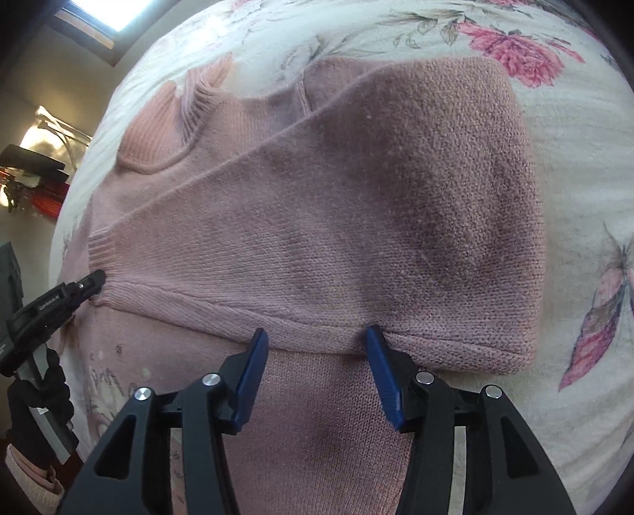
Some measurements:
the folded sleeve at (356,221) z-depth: 11.3 centimeters
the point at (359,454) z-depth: 9.6 centimeters
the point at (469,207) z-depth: 8.0 centimeters
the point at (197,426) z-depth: 5.1 centimeters
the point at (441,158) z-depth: 8.0 centimeters
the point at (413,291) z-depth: 9.8 centimeters
